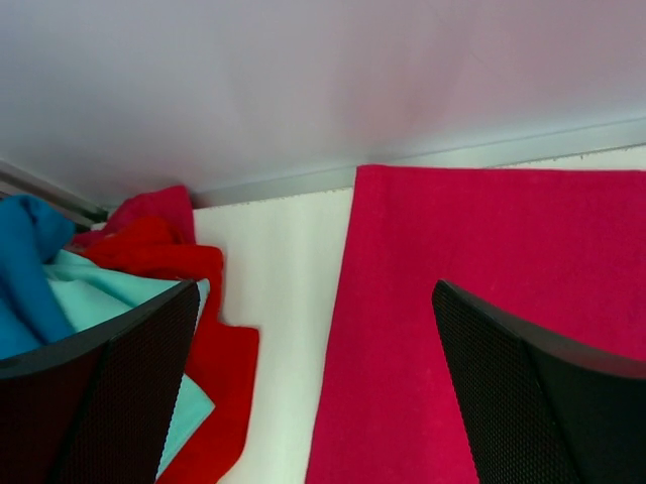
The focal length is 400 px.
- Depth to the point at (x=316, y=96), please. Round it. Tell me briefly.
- Maybe 28 centimeters.
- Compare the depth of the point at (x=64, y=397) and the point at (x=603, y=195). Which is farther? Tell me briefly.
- That's the point at (x=603, y=195).
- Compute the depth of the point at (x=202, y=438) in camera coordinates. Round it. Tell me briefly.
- Roughly 29 centimeters from the viewpoint.
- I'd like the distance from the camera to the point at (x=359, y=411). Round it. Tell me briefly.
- The depth is 29 centimeters.
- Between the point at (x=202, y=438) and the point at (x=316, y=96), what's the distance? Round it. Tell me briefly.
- It comes to 26 centimeters.
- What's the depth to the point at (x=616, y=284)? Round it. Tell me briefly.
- Estimated at 26 centimeters.
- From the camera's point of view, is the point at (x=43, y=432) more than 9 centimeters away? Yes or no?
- No.
